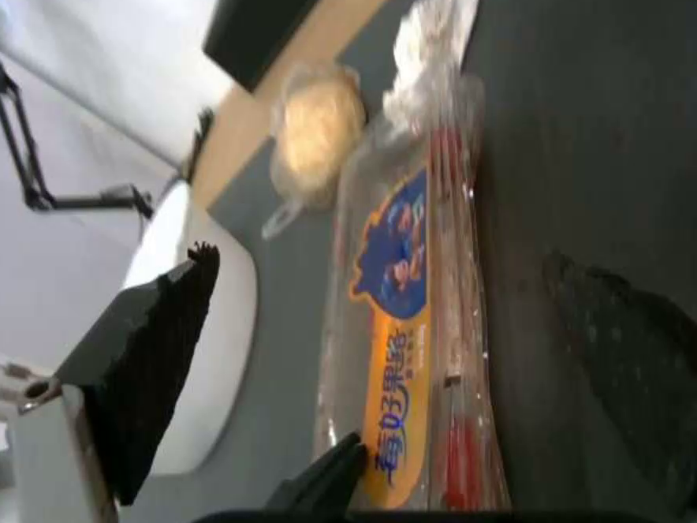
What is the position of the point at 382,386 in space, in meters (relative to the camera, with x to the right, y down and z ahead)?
(0.016, 0.043, 0.176)

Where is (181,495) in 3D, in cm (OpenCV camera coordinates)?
(-16.6, 17.5, 38.1)

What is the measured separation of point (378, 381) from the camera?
17.9 centimetres

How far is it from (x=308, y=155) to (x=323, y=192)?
26 millimetres

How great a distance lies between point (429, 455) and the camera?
15.1cm

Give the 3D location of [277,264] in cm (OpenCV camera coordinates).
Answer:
(-6.8, 0.3, 36.8)

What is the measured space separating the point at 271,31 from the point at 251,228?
0.265 m

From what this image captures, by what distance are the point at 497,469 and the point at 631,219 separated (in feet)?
0.307

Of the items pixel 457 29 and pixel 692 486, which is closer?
pixel 692 486

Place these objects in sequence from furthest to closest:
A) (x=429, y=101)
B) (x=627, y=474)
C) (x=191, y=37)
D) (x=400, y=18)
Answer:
(x=191, y=37), (x=400, y=18), (x=429, y=101), (x=627, y=474)

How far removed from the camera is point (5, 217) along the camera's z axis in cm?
101.8

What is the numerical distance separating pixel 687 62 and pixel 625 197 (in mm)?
48

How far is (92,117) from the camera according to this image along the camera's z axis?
880 millimetres

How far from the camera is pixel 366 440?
0.563 feet

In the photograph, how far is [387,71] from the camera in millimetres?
322

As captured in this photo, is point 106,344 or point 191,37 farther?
point 191,37

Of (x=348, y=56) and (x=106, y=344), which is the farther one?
(x=348, y=56)

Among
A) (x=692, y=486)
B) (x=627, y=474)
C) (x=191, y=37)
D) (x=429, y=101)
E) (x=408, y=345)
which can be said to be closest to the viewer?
(x=692, y=486)

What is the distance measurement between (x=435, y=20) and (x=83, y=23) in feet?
2.655

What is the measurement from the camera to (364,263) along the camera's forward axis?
0.216 metres

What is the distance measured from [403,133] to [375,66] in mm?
116

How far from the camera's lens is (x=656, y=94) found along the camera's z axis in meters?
0.163

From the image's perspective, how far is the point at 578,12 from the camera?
203 mm
